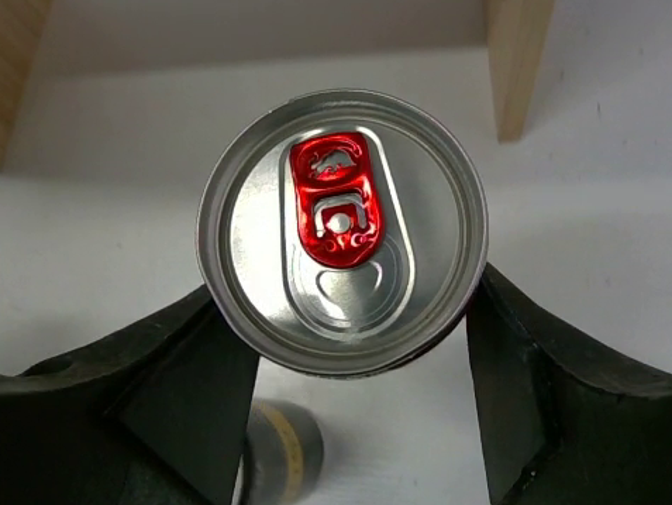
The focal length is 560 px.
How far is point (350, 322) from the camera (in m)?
0.093
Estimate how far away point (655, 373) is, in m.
0.077
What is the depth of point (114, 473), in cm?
6.7
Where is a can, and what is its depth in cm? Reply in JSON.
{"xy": [343, 219], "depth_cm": 9.9}
